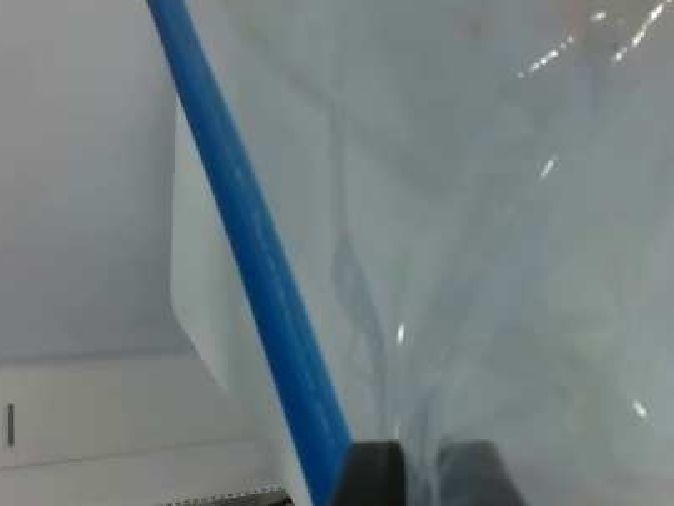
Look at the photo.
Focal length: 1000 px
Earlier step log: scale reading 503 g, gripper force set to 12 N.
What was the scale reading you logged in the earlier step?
503 g
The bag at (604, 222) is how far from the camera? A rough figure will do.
30 centimeters.
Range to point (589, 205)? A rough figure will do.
31 centimeters.
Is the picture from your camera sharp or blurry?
It is rather soft and blurry, though bright glints show on the shiny plastic.
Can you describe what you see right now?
I see crinkled clear plastic with a blue strip along its edge, in front of pale surfaces, with dark gripper tips at the bottom.
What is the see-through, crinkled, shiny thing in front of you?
A clear plastic bag
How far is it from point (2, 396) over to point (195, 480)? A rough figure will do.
31 centimeters.
